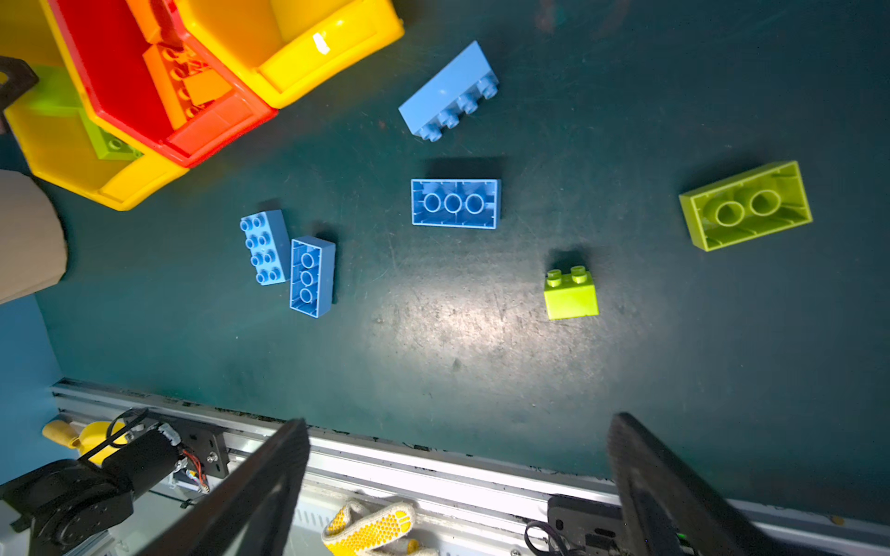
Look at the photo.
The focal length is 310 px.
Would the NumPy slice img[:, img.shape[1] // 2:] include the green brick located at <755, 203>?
Yes
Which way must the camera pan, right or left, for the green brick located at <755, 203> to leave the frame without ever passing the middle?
Left
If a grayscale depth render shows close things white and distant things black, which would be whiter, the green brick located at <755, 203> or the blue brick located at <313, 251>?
The green brick
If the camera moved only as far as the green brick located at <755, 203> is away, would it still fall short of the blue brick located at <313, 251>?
Yes
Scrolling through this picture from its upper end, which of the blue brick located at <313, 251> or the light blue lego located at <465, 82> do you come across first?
The light blue lego
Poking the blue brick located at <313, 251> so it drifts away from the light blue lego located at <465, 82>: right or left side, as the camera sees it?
Right
